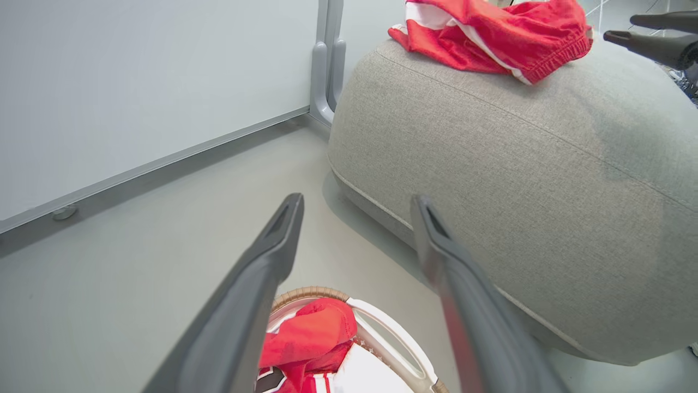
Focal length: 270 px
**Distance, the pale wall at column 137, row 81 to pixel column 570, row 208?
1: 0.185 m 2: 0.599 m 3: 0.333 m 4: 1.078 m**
2

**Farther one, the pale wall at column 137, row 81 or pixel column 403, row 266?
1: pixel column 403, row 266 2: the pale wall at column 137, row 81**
1

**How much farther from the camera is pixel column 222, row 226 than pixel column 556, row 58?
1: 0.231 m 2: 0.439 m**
1

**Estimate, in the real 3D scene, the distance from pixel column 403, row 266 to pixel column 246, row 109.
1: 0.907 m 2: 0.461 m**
2

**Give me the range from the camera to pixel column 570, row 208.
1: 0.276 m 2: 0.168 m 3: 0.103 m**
1

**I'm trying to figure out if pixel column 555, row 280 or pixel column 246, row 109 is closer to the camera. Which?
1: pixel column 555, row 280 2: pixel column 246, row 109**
1

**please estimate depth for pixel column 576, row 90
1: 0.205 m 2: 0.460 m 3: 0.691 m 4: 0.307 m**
4

